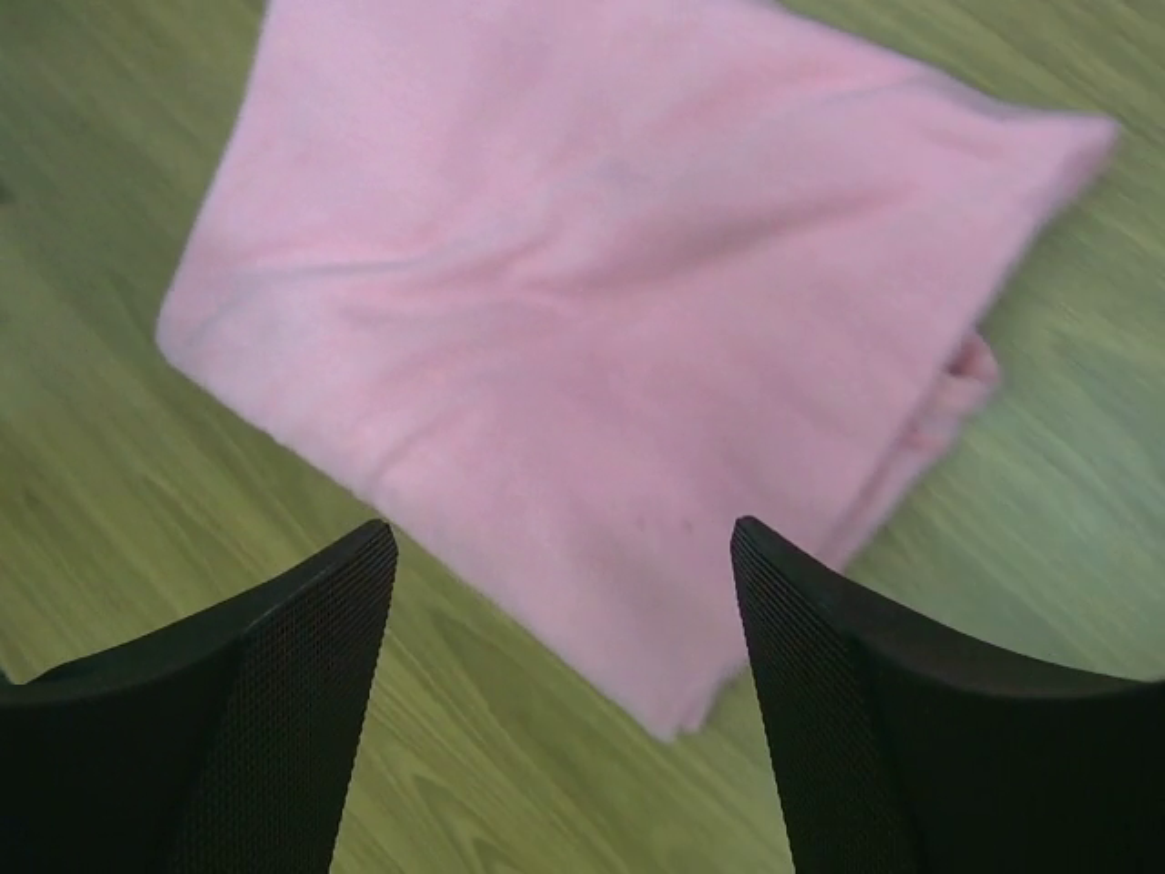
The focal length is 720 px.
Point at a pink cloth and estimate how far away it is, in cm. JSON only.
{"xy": [596, 281], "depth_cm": 23.7}
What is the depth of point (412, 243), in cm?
25.9
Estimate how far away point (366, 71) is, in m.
0.254
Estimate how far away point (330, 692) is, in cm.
11.4
